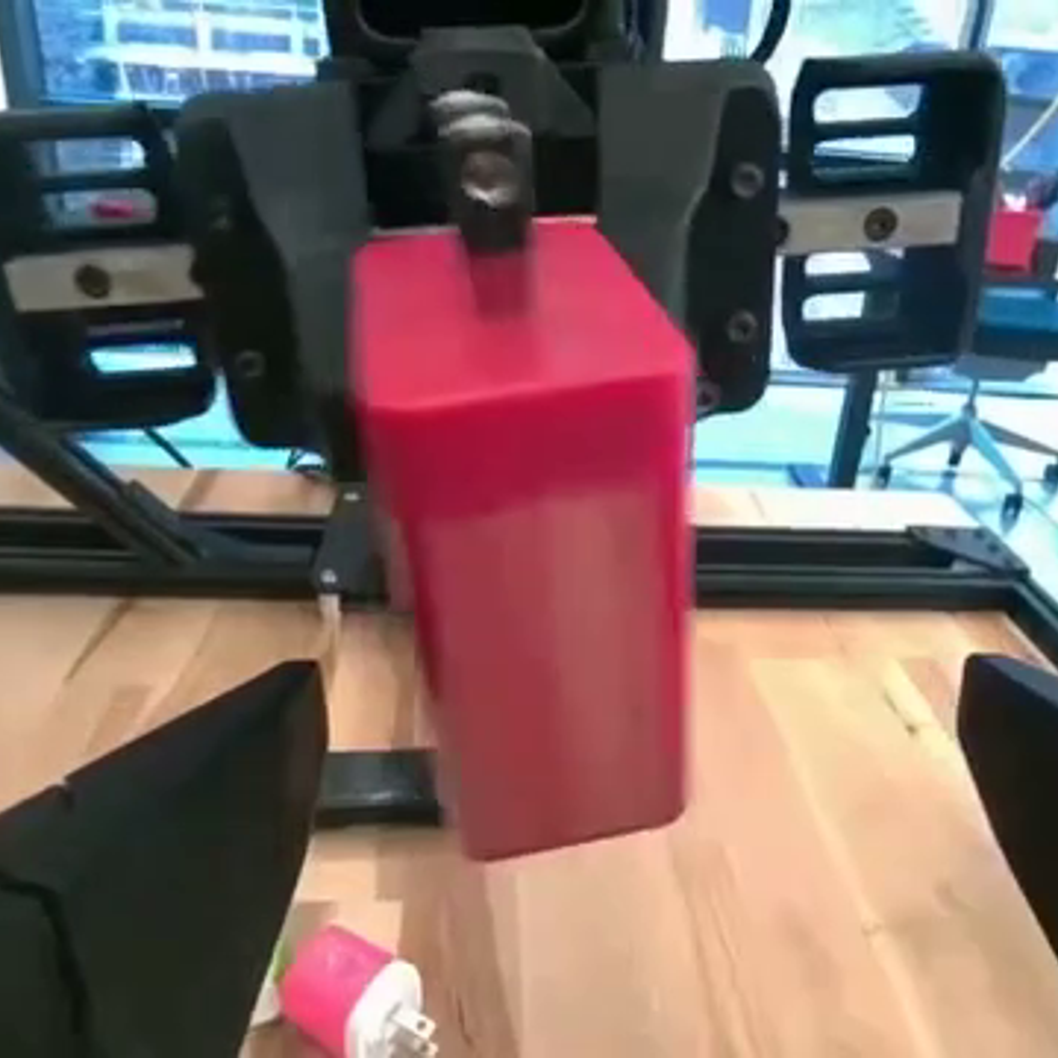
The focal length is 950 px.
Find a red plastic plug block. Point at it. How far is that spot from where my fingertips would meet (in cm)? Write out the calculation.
Where the fingertips would meet: pixel (666, 691), depth ≈ 10.9 cm
Red plastic plug block: pixel (518, 348), depth ≈ 8.1 cm
Forward = object depth - fingertip depth = 8.1 - 10.9 = -2.8 cm
Right of the fingertips ≈ -1.5 cm
Down from the fingertips ≈ -3.4 cm
Straight-line distance = √(forward² + right² + down²) = √((-2.8)² + (-1.5)² + (-3.4)²) = 4.7 cm
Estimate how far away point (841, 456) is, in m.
2.67
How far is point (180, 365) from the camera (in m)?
0.17
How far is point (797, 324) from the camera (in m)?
0.18
